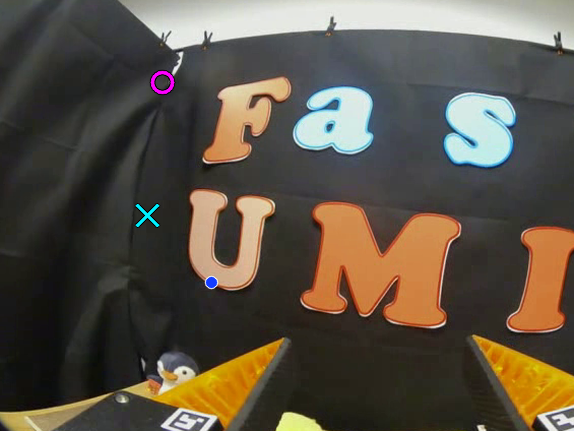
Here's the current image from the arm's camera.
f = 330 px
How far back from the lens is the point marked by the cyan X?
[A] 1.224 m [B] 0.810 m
[A]
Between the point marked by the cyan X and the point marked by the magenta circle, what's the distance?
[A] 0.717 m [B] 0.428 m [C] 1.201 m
[A]
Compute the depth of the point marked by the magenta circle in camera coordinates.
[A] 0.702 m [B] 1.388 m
[B]
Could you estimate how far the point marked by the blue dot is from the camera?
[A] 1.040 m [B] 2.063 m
[A]
